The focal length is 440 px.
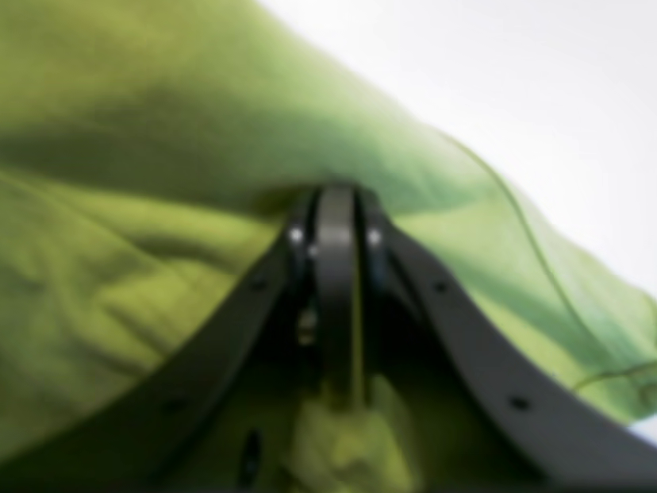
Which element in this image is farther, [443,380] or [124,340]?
[124,340]

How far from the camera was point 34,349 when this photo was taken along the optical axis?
120mm

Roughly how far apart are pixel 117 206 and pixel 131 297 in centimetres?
2.5

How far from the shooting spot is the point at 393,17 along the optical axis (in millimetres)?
123

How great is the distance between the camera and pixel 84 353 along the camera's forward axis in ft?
0.390

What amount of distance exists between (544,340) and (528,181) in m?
0.047

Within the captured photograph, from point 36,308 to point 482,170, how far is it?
0.128m

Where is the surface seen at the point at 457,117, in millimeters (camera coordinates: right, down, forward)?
(37, -37, 124)

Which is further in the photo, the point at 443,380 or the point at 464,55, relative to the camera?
the point at 464,55

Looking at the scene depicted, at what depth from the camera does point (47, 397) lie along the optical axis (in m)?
0.120

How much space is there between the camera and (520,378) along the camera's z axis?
0.061 metres

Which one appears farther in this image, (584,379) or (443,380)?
(584,379)

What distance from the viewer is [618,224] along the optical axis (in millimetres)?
127

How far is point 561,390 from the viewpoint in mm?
59

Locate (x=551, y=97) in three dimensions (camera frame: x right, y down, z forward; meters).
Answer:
(0.066, -0.044, 0.125)

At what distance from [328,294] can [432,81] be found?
0.072 m

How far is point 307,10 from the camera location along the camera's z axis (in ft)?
0.402

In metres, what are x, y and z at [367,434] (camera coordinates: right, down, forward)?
(0.010, 0.049, 0.111)

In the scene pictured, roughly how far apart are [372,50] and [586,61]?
2.52 inches

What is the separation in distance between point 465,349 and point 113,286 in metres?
0.097

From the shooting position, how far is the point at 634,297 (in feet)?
0.411
